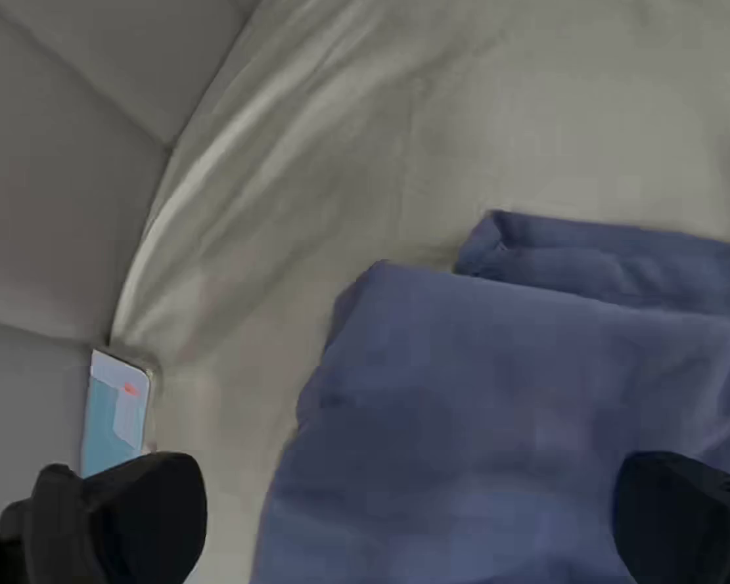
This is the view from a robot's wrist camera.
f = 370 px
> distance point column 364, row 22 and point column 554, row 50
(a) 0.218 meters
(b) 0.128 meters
(b)
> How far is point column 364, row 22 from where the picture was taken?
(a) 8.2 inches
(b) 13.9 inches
(a)
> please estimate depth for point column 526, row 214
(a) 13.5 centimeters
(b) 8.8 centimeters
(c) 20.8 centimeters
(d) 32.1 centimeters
(a)
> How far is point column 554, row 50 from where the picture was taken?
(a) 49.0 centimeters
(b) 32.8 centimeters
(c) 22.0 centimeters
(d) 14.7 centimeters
(d)
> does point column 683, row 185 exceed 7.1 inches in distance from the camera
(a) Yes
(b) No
(b)
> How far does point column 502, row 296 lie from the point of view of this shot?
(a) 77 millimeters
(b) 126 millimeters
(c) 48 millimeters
(b)
